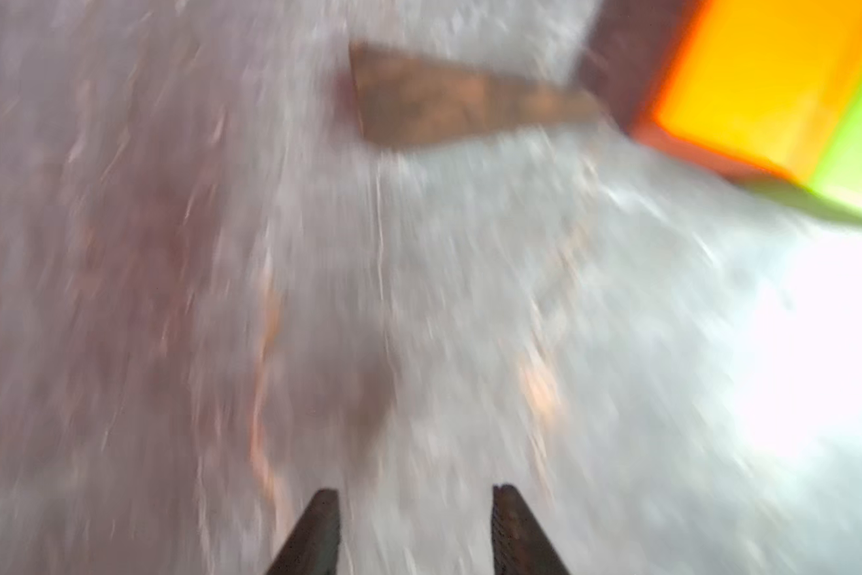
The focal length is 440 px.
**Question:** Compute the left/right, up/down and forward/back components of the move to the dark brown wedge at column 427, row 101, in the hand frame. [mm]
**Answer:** 3 to the right, 71 up, 54 forward

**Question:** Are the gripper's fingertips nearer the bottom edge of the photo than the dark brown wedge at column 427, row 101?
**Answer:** yes

